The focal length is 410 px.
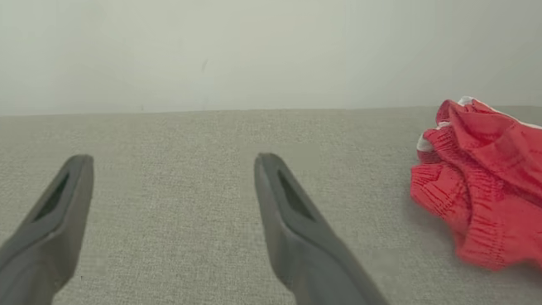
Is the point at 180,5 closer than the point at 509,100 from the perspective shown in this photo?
Yes

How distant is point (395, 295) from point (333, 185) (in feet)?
0.31

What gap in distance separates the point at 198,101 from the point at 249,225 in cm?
34.7

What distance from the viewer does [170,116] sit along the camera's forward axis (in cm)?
42.4

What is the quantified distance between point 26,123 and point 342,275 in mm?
431

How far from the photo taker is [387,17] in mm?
539

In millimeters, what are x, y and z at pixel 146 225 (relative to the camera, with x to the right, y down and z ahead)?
(-86, 51, 275)

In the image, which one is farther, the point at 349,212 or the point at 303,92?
the point at 303,92

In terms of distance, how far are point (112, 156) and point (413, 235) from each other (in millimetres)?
242

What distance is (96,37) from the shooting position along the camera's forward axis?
53.5 centimetres

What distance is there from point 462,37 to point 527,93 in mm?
126

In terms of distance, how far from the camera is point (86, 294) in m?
0.23

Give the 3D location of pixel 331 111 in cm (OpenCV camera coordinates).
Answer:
(6.1, -4.3, 44.2)

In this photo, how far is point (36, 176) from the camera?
0.32 metres

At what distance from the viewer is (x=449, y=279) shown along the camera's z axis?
0.857ft

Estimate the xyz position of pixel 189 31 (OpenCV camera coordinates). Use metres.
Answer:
(-0.110, -0.165, 0.537)

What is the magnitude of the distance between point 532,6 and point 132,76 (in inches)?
20.42

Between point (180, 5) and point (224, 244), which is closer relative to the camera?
point (224, 244)

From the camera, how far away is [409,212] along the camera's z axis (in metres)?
0.30

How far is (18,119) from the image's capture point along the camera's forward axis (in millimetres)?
415

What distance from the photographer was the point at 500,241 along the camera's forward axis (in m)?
0.25

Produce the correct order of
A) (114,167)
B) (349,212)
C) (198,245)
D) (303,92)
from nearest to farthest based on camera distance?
1. (198,245)
2. (349,212)
3. (114,167)
4. (303,92)

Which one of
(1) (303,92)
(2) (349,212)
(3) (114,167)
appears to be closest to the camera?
(2) (349,212)
